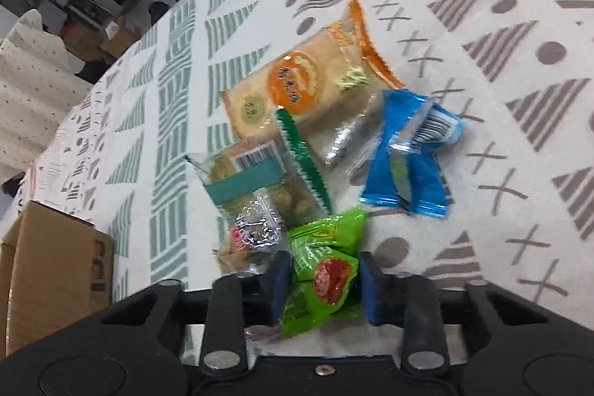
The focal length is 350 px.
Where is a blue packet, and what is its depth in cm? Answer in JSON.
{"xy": [404, 171], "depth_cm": 14.9}
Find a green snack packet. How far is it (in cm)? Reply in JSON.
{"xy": [324, 247], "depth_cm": 13.7}
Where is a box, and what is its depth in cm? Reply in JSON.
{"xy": [55, 274], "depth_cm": 21.2}
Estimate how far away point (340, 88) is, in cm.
15.5
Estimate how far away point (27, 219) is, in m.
0.207
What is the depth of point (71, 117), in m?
0.567
